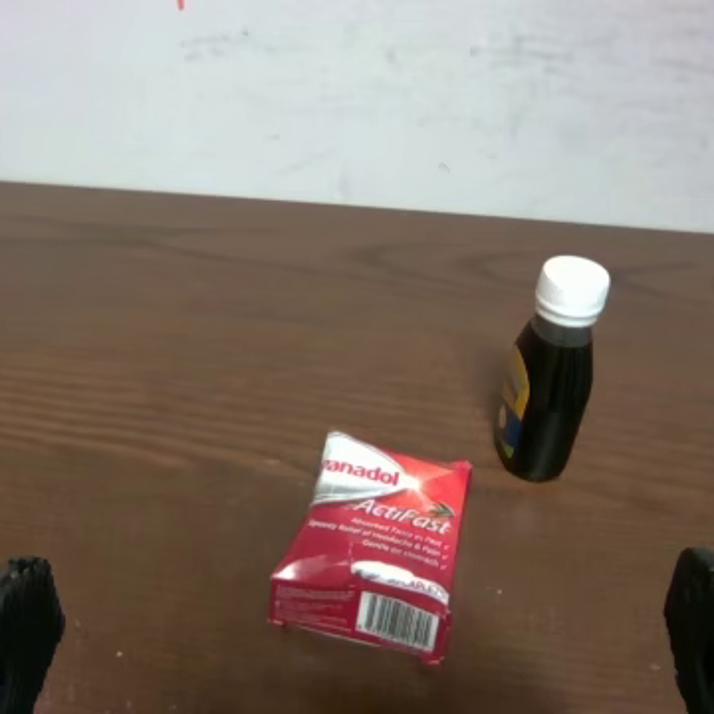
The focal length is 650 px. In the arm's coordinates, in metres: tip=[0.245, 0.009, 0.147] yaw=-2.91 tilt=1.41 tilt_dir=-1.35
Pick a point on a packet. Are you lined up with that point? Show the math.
Packet: at (363, 578)
Where the gripper would land, going straight down: below the picture
Gap right in the picture ≈ 0.013 m
Gap up in the picture ≈ 0.091 m
Picture right, in the arm's axes = (cos(yaw), sin(yaw)) = (cos(-2.91), sin(-2.91)) = (-0.973, -0.230)
Picture up, in the arm's axes = (-sin(yaw), cos(yaw)) = (0.230, -0.973)
Move = gap right * picture right + gap up * picture up = 0.013 * (-0.973, -0.230) + 0.091 * (0.230, -0.973) = (0.008, -0.092) m
New position = tip + move = (0.245, 0.009) + (0.008, -0.092) = (0.253, -0.083) m
Distance to move = sqrt(0.008^2 + (-0.092)^2) = 0.092 m
Lined up (within 0.02 m)? 0.092 >= 0.02, so no
